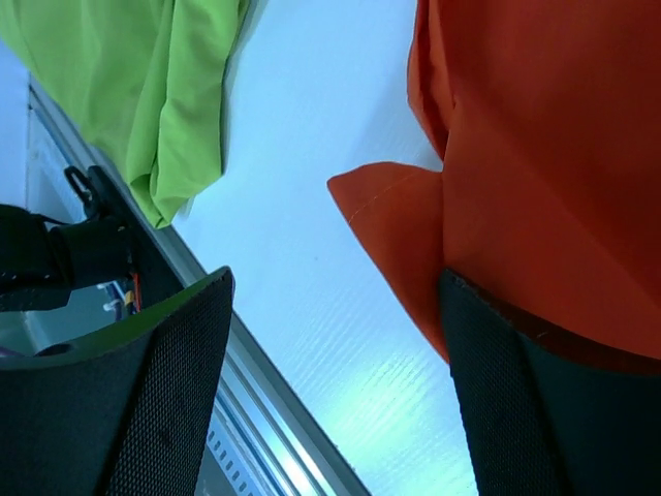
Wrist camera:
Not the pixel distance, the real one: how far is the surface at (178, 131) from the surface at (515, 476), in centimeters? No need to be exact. About 31 centimeters
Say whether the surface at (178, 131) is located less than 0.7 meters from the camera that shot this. Yes
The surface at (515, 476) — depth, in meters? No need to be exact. About 0.09 meters
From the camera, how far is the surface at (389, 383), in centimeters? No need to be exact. About 25 centimeters
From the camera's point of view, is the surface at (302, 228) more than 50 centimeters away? No
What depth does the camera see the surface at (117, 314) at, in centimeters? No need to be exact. About 48 centimeters
